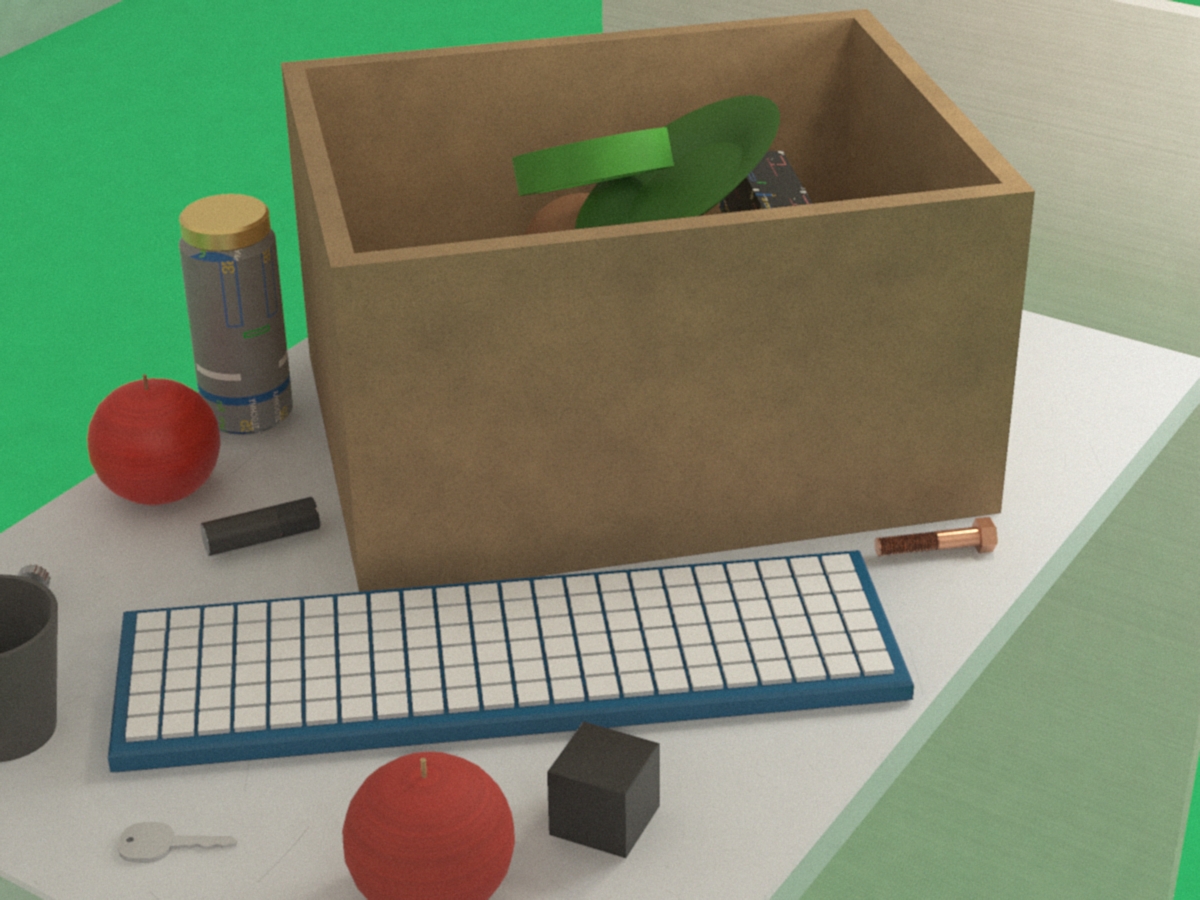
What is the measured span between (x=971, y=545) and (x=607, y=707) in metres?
0.272

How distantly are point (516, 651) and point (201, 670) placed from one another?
17.4 centimetres

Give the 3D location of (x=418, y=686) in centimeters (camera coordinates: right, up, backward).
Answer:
(-9.9, -12.9, -115.9)

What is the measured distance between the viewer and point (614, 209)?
4.439 ft

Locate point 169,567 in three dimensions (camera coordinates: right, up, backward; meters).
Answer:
(-0.260, -0.071, -1.287)

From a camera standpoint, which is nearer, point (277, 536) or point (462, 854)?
point (462, 854)

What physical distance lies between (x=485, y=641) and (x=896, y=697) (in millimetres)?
230

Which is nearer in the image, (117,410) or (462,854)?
(462,854)

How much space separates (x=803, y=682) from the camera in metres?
1.162

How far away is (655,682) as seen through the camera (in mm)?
1164

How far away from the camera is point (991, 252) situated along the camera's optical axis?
4.013ft

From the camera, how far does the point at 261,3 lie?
4740 millimetres

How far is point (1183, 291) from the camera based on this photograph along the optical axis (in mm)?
1580

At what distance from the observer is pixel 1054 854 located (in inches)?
75.08

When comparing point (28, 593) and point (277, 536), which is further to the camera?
point (277, 536)

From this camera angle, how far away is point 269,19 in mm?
4655

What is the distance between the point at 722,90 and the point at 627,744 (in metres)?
0.548
